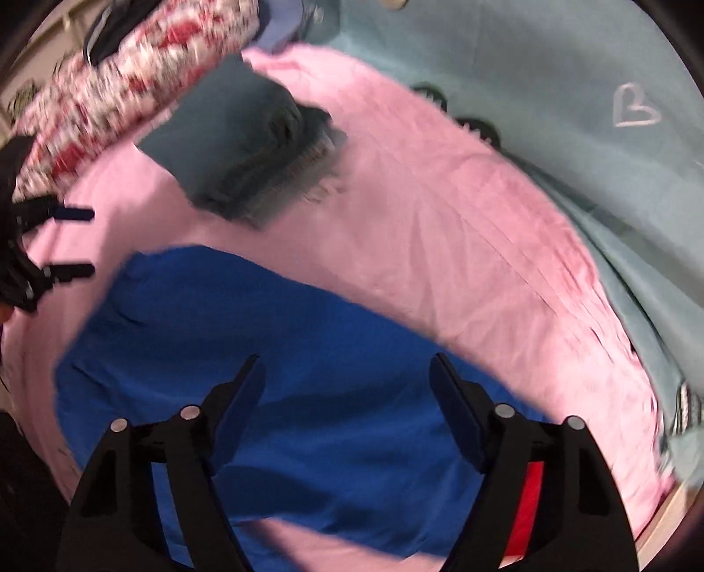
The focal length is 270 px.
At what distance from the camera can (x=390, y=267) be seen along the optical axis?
20.7cm

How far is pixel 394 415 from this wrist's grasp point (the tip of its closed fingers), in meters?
0.07

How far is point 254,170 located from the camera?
173mm

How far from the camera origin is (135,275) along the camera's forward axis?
19.0 centimetres

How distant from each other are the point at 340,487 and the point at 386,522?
0.05m

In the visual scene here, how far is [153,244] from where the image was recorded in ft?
0.72

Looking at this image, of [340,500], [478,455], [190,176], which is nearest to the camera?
[478,455]

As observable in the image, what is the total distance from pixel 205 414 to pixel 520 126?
29.8 cm

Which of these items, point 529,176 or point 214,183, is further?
point 529,176

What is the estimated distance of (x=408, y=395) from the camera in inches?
6.75

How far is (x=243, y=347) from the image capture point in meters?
0.18

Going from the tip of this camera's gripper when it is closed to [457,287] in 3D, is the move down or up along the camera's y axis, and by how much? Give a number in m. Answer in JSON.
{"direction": "up", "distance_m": 0.038}

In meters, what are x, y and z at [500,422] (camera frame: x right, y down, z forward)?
(0.045, 0.039, 0.064)

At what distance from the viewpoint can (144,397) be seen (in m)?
0.16

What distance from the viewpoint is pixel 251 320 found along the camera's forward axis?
0.609ft

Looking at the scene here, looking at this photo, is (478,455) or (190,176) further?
(190,176)

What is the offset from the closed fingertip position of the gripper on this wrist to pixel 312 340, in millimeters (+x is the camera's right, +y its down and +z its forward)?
(-24, -2, 50)

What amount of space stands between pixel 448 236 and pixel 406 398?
5.19 inches

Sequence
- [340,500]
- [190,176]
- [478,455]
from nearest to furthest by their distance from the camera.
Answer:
1. [478,455]
2. [340,500]
3. [190,176]

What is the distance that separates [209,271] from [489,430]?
208 millimetres

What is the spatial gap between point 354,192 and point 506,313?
163 millimetres

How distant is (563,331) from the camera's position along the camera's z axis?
18.3cm

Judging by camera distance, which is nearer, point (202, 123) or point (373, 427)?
point (373, 427)

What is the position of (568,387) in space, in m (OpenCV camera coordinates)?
(0.196, 0.087, 0.171)

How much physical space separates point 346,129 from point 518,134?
0.17 meters

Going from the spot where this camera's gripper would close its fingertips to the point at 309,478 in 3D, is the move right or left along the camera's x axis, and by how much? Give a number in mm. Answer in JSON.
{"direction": "left", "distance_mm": 28}

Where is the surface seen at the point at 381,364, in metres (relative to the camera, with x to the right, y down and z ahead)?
(0.023, 0.051, 0.179)
